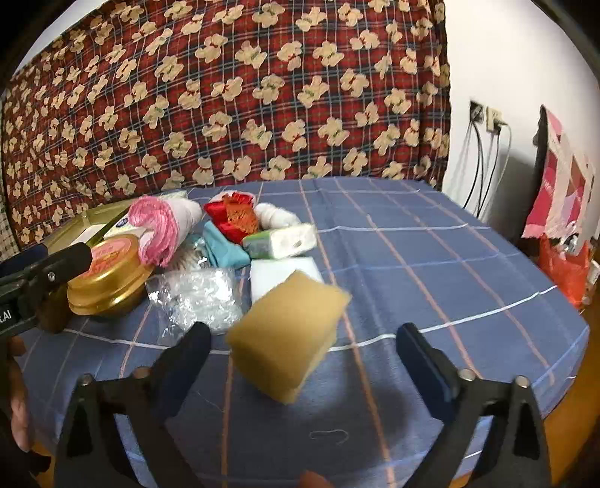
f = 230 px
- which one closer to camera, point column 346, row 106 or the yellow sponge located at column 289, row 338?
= yellow sponge located at column 289, row 338
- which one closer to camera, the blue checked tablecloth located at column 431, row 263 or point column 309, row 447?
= point column 309, row 447
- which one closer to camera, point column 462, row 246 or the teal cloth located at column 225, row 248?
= teal cloth located at column 225, row 248
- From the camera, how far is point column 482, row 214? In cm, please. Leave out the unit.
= 64.1
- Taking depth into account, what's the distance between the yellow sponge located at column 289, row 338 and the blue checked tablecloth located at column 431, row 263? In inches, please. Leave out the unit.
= 8.6
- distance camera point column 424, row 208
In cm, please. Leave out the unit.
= 39.7
